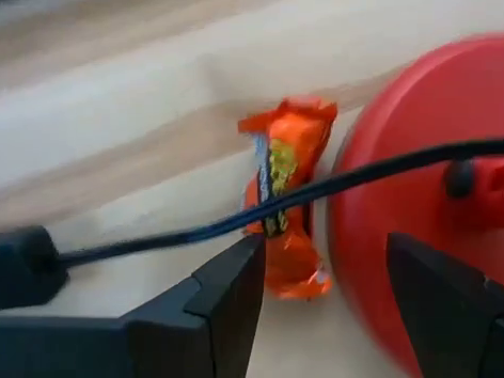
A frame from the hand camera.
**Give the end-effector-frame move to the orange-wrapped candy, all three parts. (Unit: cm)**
Left by 1.4cm; up by 3.3cm; forward by 2.4cm.

